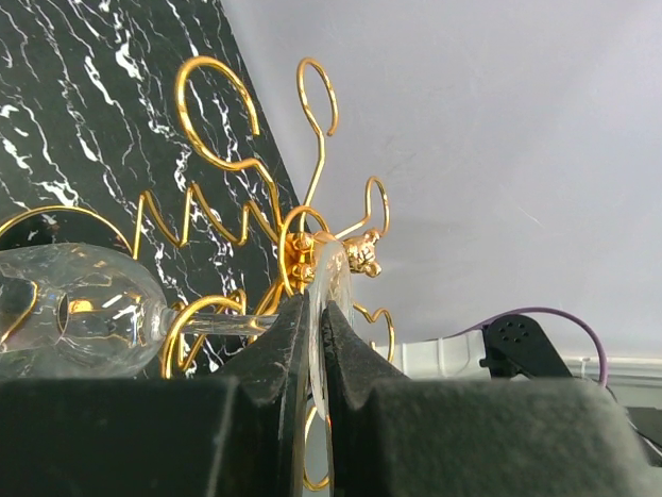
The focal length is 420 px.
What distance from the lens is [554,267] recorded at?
727 millimetres

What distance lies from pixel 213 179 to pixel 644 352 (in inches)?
31.79

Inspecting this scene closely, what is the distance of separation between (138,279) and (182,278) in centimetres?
37.0

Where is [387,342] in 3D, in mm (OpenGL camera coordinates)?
(131, -217, -969)

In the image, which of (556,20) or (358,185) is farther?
(358,185)

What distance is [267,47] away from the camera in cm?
69.9

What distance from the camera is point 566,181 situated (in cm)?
64.0

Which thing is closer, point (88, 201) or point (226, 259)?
point (88, 201)

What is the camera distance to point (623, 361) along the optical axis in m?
0.76

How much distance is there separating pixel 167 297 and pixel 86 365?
1.193 feet

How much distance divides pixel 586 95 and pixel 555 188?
0.464 feet

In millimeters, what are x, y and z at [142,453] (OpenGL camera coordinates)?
(-14, -15, -29)

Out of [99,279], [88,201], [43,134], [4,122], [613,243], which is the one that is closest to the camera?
[99,279]

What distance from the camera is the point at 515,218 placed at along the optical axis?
27.63 inches

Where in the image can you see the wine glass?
(79, 314)

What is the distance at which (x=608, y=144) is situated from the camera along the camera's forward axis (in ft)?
1.94

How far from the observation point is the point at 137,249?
0.47 meters

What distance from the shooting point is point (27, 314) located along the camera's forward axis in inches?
6.28
